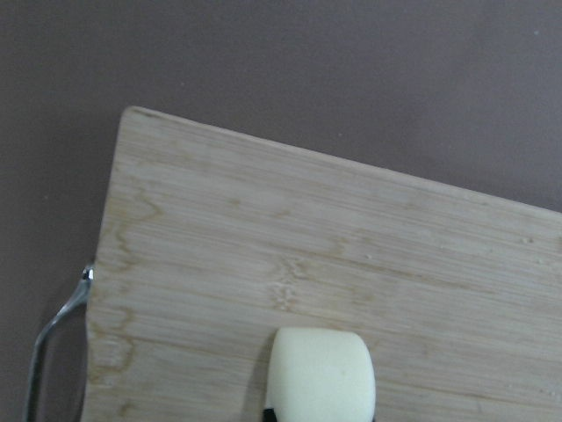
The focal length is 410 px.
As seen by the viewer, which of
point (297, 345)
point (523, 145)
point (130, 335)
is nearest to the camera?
point (297, 345)

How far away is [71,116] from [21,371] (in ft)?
0.36

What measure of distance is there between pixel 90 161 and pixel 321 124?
0.306 ft

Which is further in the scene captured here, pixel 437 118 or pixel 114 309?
pixel 437 118

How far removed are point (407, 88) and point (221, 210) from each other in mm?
92

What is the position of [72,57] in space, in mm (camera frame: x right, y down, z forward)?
(-79, -57, 153)

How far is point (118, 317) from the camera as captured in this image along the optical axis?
0.504ft

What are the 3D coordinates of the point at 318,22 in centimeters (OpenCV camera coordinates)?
(1.4, -7.4, 16.1)

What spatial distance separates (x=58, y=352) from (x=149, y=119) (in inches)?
4.15

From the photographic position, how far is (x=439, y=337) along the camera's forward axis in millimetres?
171

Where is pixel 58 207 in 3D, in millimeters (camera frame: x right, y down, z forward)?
(-89, -1, 161)

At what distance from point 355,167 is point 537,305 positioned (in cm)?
10.2

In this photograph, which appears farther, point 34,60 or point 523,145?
point 523,145

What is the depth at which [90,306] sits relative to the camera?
0.498ft

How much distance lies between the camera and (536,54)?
17.4 centimetres

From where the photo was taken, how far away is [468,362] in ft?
0.57

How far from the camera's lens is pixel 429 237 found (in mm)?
164

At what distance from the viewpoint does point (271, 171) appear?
152 millimetres

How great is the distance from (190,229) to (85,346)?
72 millimetres

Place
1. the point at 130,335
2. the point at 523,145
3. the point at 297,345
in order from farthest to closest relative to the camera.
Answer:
the point at 523,145 → the point at 130,335 → the point at 297,345

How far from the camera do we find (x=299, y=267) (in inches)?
6.24

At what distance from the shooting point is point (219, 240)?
0.15 m

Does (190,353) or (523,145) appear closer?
(190,353)
